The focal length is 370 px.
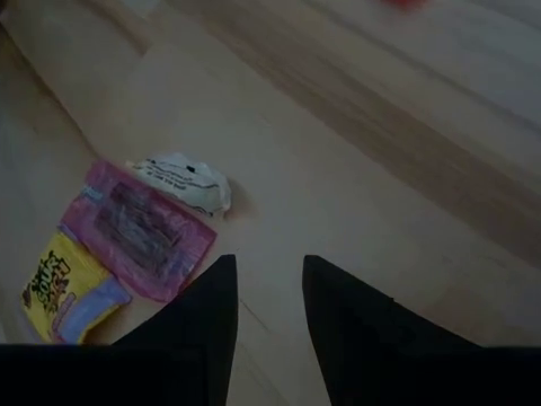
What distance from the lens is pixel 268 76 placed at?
0.719ft

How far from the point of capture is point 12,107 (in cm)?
30.5

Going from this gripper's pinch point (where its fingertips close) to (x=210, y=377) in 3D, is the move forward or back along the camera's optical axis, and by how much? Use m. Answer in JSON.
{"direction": "back", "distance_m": 0.051}

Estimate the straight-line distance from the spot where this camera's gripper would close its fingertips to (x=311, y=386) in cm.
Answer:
8.9

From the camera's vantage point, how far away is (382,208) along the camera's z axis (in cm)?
17.8

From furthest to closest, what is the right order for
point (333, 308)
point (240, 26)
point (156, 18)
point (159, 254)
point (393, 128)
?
point (156, 18), point (240, 26), point (159, 254), point (393, 128), point (333, 308)

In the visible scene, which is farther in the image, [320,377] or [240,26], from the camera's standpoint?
[240,26]

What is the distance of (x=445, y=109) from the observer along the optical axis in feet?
0.591

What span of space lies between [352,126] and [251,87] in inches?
2.64

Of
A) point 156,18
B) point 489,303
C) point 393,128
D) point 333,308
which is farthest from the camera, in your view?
point 156,18

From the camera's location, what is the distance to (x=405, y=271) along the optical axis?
168 millimetres

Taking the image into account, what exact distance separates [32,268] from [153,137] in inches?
5.15

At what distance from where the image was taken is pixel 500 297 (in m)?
0.154

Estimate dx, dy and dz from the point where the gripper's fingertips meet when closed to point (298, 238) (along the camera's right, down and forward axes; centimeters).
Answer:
(1.3, -0.2, 7.9)

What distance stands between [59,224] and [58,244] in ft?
0.066

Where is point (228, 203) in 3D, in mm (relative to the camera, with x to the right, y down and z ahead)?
(-23, 0, 193)

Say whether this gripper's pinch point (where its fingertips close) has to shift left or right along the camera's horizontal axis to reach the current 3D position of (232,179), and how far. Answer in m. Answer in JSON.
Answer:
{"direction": "left", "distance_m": 0.023}

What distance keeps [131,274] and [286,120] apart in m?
0.129

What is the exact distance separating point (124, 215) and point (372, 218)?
5.84 inches

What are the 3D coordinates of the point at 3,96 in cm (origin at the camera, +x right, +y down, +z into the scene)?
(-24.4, -9.8, 31.4)

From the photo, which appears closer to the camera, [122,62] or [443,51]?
[443,51]

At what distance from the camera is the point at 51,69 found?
0.299 meters

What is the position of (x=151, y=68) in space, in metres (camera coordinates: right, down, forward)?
(-0.085, -0.096, 0.255)

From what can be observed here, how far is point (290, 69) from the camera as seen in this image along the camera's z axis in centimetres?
21.5

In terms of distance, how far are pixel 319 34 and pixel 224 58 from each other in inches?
2.40

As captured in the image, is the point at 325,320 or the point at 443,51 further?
the point at 443,51

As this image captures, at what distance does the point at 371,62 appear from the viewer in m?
0.199
